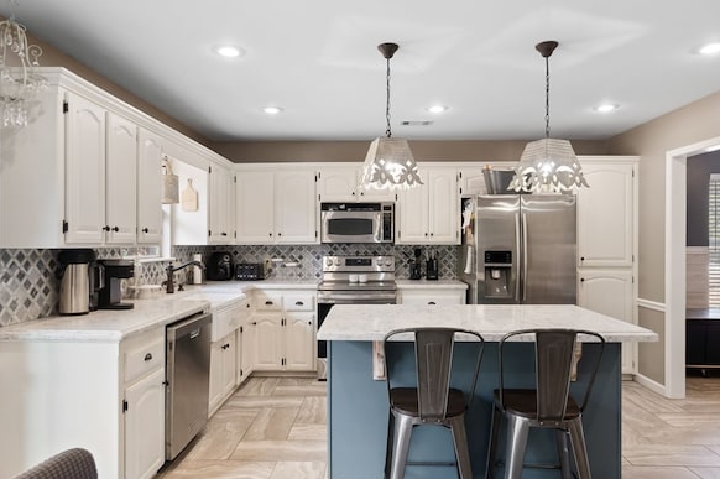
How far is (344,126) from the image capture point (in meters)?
4.35

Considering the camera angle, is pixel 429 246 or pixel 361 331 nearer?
pixel 361 331

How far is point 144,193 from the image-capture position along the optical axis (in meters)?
2.80

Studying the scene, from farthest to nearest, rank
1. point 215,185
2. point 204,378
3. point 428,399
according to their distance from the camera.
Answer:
point 215,185, point 204,378, point 428,399

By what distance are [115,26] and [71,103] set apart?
0.48 meters

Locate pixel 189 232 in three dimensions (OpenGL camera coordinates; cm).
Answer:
(-159, 7, -406)

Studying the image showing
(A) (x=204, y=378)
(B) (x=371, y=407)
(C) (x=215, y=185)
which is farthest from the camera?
(C) (x=215, y=185)

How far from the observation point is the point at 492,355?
236cm

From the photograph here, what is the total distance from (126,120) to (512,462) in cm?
278

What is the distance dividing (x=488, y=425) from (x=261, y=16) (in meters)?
2.45

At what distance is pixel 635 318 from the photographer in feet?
14.0

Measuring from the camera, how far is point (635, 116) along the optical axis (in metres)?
3.98

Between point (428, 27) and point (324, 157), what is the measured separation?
2784 millimetres

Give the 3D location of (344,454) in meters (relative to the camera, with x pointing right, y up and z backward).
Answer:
(-0.08, -1.19, -2.39)

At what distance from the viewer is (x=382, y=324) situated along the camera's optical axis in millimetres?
2352

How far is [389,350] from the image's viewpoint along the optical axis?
92.6 inches

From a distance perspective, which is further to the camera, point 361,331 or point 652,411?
point 652,411

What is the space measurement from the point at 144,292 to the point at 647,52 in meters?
3.74

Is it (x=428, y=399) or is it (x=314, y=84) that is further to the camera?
(x=314, y=84)

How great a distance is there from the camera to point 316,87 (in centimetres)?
320

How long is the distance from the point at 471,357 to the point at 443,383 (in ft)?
1.65

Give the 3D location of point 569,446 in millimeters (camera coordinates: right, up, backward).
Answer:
(1071, -1054, -2197)

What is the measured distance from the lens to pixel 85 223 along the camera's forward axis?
2265 millimetres
